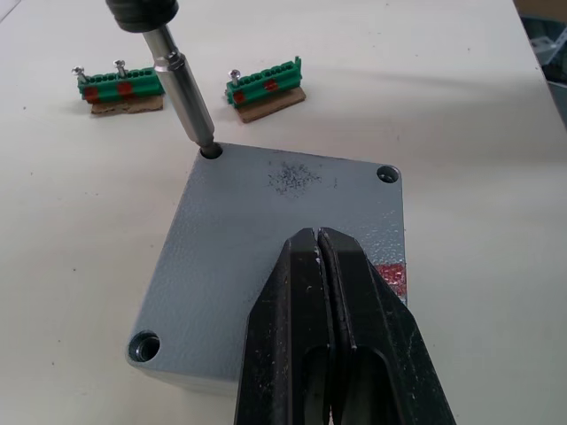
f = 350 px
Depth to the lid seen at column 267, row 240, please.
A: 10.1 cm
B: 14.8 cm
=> A
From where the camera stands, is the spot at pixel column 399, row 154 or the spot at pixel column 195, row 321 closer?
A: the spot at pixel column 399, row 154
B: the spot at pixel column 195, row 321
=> B
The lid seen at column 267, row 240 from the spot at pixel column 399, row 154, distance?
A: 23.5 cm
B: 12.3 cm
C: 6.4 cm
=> B
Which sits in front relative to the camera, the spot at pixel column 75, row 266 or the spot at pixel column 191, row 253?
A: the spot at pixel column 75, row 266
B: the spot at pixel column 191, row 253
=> B
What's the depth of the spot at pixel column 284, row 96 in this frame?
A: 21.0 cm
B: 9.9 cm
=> A
